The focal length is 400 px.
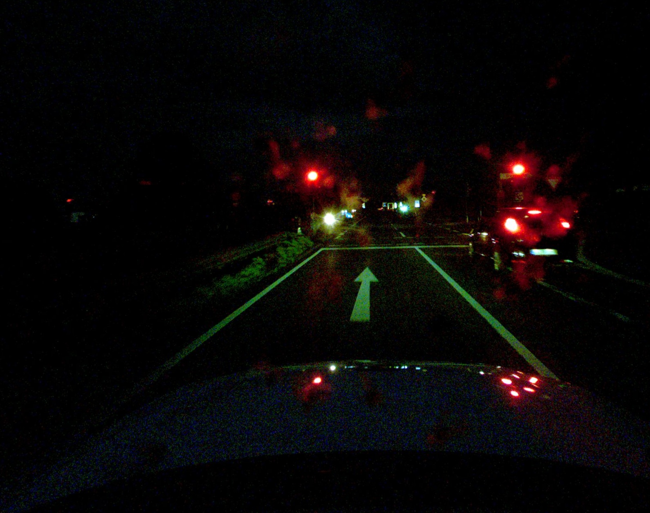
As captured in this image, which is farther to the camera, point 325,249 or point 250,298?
point 325,249

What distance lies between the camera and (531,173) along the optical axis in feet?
86.4

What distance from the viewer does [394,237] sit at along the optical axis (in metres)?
19.6

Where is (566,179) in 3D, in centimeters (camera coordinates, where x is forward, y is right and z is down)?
(1893, 1234, -378)

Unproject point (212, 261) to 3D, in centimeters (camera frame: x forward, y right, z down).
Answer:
(782, -211, 9)

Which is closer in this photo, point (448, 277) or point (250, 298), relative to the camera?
point (250, 298)

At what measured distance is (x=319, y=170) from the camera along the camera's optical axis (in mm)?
21157

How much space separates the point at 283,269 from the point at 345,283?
2.51m

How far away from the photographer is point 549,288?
6.87 m

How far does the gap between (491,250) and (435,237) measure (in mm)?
10636

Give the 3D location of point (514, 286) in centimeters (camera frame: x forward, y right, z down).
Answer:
(716, 349, 56)

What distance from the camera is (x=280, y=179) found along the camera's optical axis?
153ft

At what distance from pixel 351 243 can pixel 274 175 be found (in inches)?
1249

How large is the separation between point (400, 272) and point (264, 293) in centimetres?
338

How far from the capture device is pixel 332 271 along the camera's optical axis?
382 inches

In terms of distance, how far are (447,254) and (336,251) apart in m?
3.88

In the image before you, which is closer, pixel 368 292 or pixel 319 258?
pixel 368 292

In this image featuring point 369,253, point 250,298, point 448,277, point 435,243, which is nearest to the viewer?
point 250,298

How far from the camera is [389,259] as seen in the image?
38.0 feet

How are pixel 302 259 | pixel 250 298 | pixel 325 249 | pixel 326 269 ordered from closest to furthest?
pixel 250 298
pixel 326 269
pixel 302 259
pixel 325 249

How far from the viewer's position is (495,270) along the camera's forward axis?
874 cm

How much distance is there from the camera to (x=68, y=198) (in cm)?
2335

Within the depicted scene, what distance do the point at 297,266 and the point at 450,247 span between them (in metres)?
6.55
